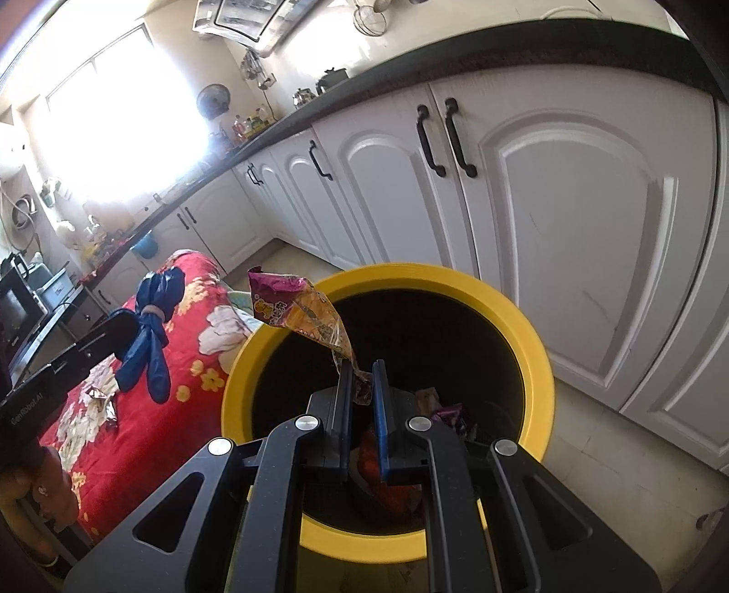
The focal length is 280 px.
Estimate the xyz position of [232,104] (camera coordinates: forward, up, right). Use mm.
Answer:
(1711, 1613, -1082)

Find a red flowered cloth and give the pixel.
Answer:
(137, 438)

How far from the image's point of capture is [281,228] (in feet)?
5.16

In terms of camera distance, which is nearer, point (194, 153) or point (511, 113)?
point (511, 113)

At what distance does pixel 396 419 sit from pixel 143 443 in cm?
28.1

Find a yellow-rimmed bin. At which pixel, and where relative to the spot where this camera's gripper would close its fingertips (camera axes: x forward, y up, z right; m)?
(503, 313), offset (0.096, 0.024, 0.123)

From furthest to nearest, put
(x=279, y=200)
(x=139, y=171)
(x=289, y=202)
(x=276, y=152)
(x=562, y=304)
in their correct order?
(x=139, y=171) → (x=279, y=200) → (x=289, y=202) → (x=276, y=152) → (x=562, y=304)

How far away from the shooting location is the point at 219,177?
4.980 ft

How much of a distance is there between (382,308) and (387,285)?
29mm

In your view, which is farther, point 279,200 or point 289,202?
point 279,200

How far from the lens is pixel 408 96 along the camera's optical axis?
35.1 cm

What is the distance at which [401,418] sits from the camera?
8.6cm

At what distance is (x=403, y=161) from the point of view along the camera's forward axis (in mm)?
475

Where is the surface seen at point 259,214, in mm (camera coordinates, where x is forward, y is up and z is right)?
(1743, 578, -699)

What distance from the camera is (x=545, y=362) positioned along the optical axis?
176mm

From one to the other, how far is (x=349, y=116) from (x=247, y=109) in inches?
78.94

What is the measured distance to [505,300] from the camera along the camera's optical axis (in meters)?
0.23

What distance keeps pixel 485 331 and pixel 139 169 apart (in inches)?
99.26

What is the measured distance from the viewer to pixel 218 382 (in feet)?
0.78
